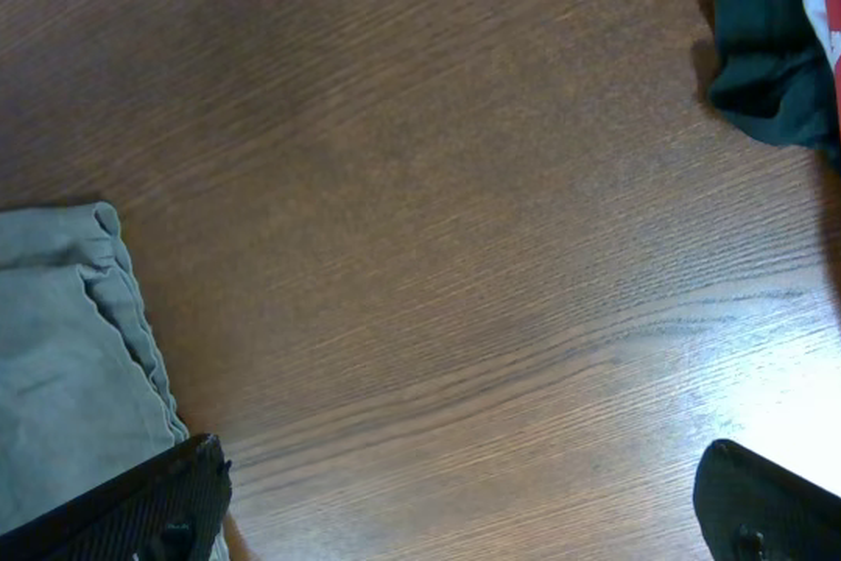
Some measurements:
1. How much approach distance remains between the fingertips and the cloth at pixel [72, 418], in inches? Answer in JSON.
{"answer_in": 6.6}
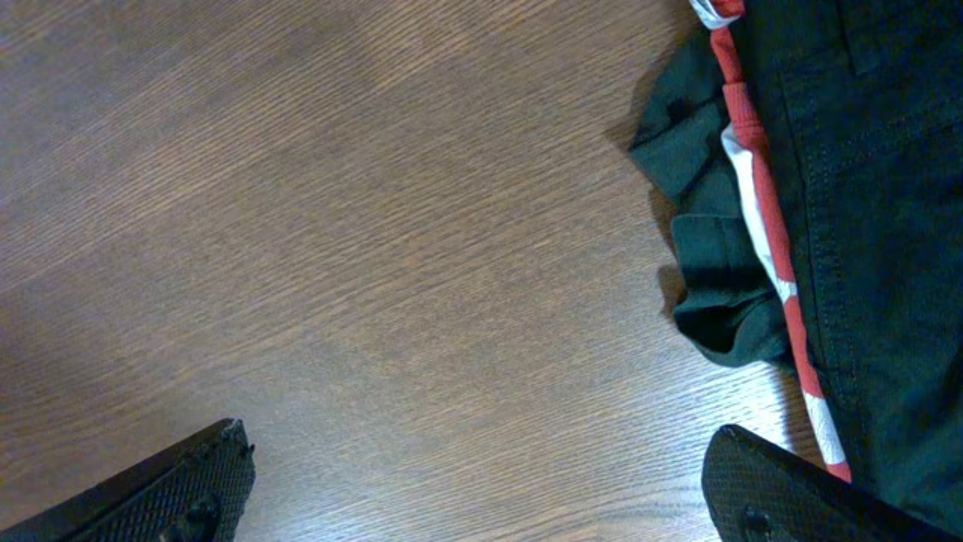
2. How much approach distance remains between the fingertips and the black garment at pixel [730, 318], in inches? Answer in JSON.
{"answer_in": 5.4}
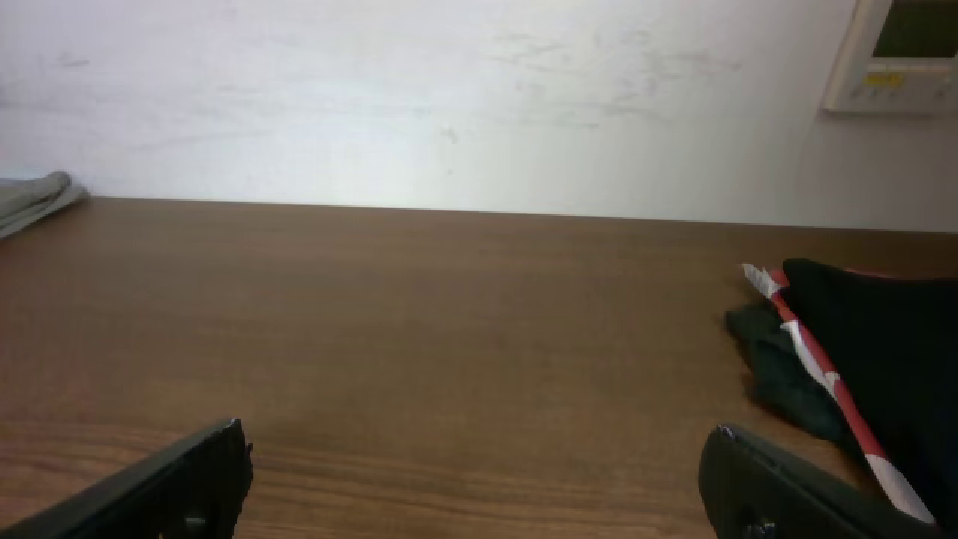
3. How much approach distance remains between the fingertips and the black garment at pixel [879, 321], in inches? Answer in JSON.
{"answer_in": 9.6}
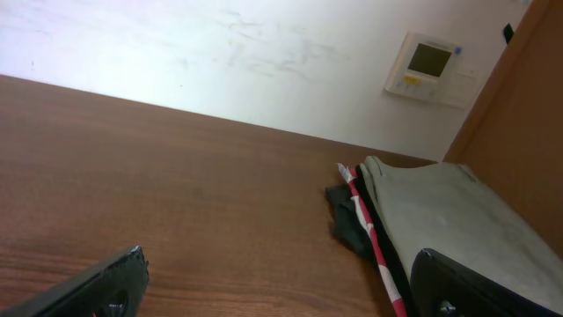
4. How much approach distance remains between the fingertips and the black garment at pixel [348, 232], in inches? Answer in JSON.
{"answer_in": 9.1}
